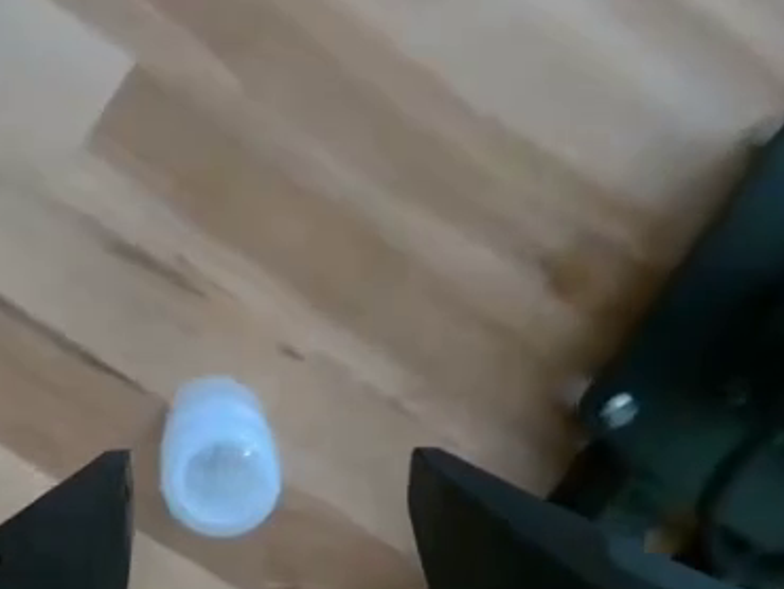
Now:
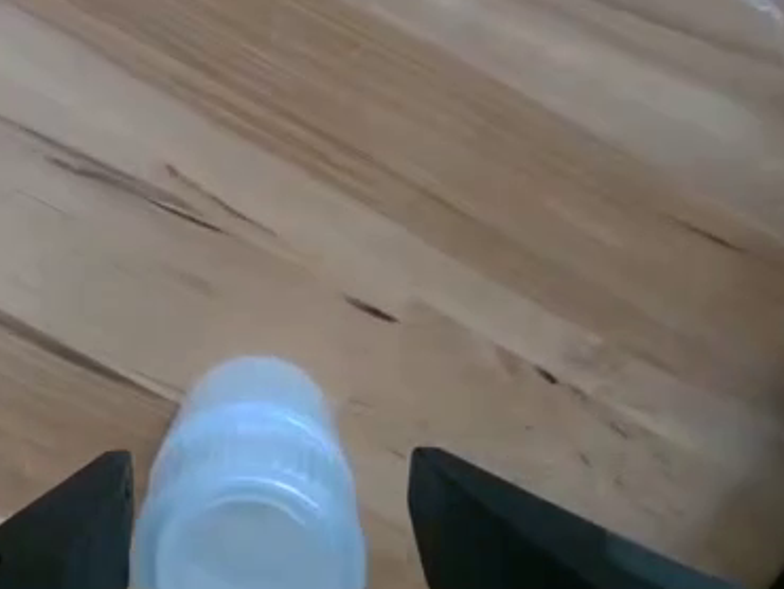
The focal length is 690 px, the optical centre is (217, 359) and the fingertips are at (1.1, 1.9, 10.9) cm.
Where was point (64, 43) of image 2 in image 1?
[124, 179]
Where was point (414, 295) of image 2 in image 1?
[318, 347]
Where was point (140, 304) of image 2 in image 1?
[149, 336]
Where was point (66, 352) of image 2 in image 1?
[95, 362]
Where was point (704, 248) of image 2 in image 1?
[482, 334]
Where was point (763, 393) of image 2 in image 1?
[510, 420]
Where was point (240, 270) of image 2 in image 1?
[215, 322]
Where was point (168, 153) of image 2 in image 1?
[182, 249]
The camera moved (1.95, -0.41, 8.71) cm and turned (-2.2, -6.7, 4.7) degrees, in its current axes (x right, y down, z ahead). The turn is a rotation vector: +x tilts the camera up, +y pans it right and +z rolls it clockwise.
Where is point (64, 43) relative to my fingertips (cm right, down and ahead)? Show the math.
Same point in image 1: (124, 179)
Lens distortion: small
Without the rotation = (124, 179) rotated by (2.2, 6.7, -4.7) degrees = (189, 157)
Parallax in x = 189 − 64 = 125 px
Pixels from centre = 189 − 217 = -28 px
Depth = (focal length × move right − pixels from centre × move ahead) ÷ parallax = (690 × 1.95 − (-28) × 8.71) ÷ 125 = (1345.5 − (-243.88)) ÷ 125 = 1589.38 ÷ 125 = 12.7 cm
Right of the camera = (x − centre x) × depth ÷ focal length = (64 − 217) × 12.7 ÷ 690 = -2.8 cm
Down from the camera = (y − centre y) × depth ÷ focal length = (43 − 359) × 12.7 ÷ 690 = -5.8 cm
From the fingertips = (right, down, depth) − fingertips = (-2.8, -5.8, 12.7) − (1.1, 1.9, 10.9) = (-3.9, -7.7, 1.8) cm
Between the fingers? no
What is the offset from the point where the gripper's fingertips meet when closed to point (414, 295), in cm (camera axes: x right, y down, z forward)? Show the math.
Same point in image 1: (318, 347)
Lens distortion: small, but there's too little parallax to triangulate reliably
Estimated depth ≈ 14.0 cm
Right of the camera = (x − centre x) × depth ÷ focal length = (414 − 217) × 14.0 ÷ 690 = 4.0 cm
Down from the camera = (y − centre y) × depth ÷ focal length = (295 − 359) × 14.0 ÷ 690 = -1.3 cm
From the fingertips = (right, down, depth) − fingertips = (4.0, -1.3, 14.0) − (1.1, 1.9, 10.9) = (2.9, -3.2, 3.1) cm
Between the fingers? no
